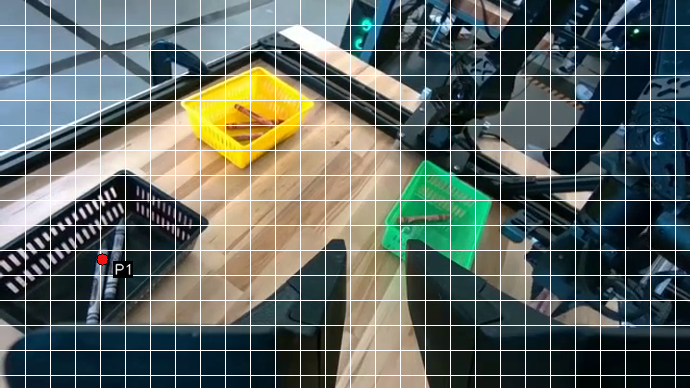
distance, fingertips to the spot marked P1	347 millimetres
